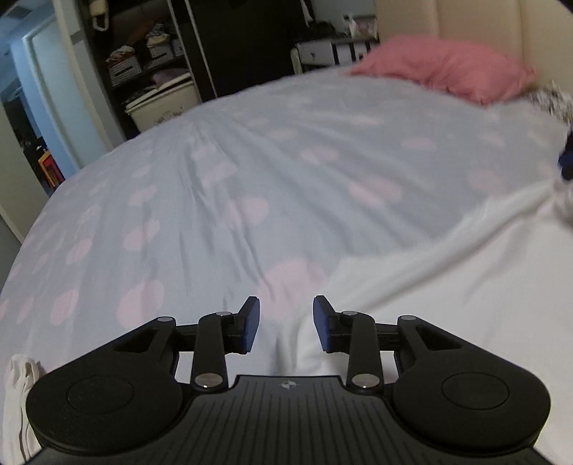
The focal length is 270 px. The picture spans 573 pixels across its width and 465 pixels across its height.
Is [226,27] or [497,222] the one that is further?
[226,27]

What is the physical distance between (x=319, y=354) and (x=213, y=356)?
14.2 cm

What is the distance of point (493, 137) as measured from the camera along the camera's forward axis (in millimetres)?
401

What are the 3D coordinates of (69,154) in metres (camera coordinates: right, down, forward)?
(-2.531, -0.996, 2.199)

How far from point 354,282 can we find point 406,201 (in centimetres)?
14.1

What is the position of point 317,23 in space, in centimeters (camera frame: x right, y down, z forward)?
(23.1, -170.9, 158.2)

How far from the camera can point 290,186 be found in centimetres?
37.9

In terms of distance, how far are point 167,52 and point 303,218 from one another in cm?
212.4

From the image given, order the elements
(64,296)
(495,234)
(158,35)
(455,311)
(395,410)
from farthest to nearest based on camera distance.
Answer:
(158,35) > (64,296) > (495,234) > (455,311) > (395,410)

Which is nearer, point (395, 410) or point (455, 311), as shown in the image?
point (395, 410)

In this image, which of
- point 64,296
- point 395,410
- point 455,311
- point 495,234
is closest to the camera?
point 395,410

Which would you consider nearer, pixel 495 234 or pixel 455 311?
pixel 455 311

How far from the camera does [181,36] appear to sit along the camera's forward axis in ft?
4.650

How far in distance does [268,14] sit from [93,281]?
85.67 inches

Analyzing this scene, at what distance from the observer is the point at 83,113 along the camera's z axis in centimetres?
200.4

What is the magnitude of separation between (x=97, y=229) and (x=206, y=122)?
0.509 meters

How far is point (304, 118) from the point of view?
601mm

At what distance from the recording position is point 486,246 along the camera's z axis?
0.755 feet

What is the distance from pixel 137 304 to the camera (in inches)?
10.71

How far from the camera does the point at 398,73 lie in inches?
31.99

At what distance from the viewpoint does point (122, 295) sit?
288 millimetres

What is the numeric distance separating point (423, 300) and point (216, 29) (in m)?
2.146

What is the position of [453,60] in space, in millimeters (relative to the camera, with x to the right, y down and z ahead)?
(543, -595, 606)
